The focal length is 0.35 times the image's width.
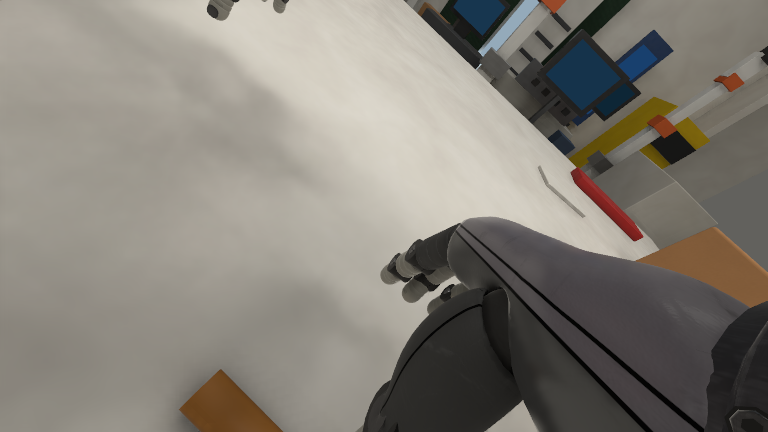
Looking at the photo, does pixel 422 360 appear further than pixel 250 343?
No

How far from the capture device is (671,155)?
3.44 m

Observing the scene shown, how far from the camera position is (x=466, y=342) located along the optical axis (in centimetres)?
6.9

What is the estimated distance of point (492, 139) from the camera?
1.20 metres

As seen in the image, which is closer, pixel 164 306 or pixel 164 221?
pixel 164 306

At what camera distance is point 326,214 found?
378mm

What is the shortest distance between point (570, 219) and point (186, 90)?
131.5 cm

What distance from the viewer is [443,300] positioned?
0.19 m

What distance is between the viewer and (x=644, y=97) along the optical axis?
153.48 inches

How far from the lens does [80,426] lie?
164mm

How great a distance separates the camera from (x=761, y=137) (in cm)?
372.9

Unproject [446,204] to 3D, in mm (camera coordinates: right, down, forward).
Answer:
(131, -24, 600)

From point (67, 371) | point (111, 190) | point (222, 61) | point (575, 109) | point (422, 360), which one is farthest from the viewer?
point (575, 109)

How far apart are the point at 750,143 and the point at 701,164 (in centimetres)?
49.6

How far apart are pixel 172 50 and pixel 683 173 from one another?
606.1 centimetres

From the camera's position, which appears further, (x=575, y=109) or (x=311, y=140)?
(x=575, y=109)

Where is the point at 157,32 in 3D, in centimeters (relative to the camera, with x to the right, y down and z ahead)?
(-31.3, -25.4, 39.4)

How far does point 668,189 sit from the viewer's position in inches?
93.89

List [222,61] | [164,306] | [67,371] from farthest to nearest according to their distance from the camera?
1. [222,61]
2. [164,306]
3. [67,371]

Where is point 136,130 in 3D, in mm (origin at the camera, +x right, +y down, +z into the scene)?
(-253, -87, 291)

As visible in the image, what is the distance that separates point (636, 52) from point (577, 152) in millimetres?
1334

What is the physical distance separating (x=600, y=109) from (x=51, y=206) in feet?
13.03

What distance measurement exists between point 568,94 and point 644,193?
3.791 feet
